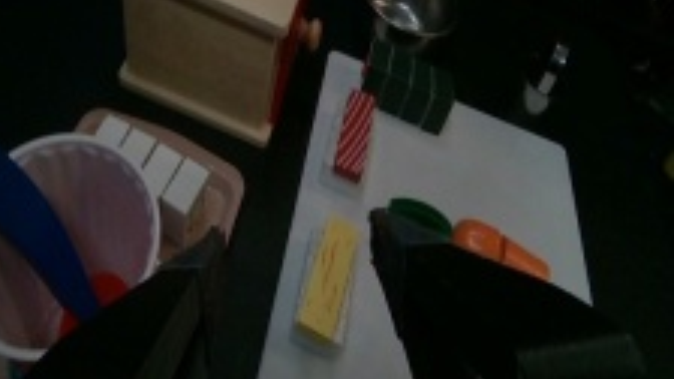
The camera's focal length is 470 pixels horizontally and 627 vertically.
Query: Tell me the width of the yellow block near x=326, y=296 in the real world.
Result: Approximately 26 millimeters
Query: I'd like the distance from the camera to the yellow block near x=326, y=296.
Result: Approximately 333 millimeters
